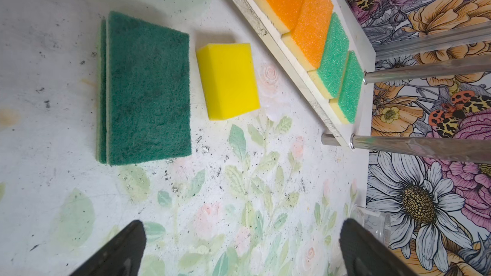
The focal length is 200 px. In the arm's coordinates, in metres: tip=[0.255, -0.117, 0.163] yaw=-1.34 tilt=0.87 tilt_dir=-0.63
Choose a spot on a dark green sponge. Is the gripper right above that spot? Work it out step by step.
Dark green sponge: at (146, 53)
Where the gripper would land: (141, 177)
Error right in the picture ≈ -0.011 m, ignoring height (the point only appears right of the landing spot because of the viewpoint)
Error up in the picture ≈ 0.106 m
Picture right, in the arm's axes = (cos(yaw), sin(yaw)) = (cos(-1.34), sin(-1.34)) = (0.229, -0.973)
Picture up, in the arm's axes = (-sin(yaw), cos(yaw)) = (0.973, 0.229)
Move = error right * picture right + error up * picture up = -0.011 * (0.229, -0.973) + 0.106 * (0.973, 0.229) = (0.101, 0.035) m
Goal = tip + move = (0.255, -0.117) + (0.101, 0.035) = (0.356, -0.082) m
Length of the move = sqrt(0.101^2 + 0.035^2) = 0.107 m
Lined up (within 0.02 m)? 0.107 >= 0.02, so no
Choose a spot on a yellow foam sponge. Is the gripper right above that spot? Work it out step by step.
Yellow foam sponge: at (224, 61)
Where the gripper would land: (141, 177)
Error right in the picture ≈ 0.081 m
Error up in the picture ≈ 0.124 m
Picture right, in the arm's axes = (cos(yaw), sin(yaw)) = (cos(-1.34), sin(-1.34)) = (0.229, -0.973)
Picture up, in the arm's axes = (-sin(yaw), cos(yaw)) = (0.973, 0.229)
Move = error right * picture right + error up * picture up = 0.081 * (0.229, -0.973) + 0.124 * (0.973, 0.229) = (0.139, -0.050) m
Goal = tip + move = (0.255, -0.117) + (0.139, -0.050) = (0.394, -0.167) m
Length of the move = sqrt(0.139^2 + (-0.050)^2) = 0.148 m
Lined up (within 0.02 m)? 0.148 >= 0.02, so no
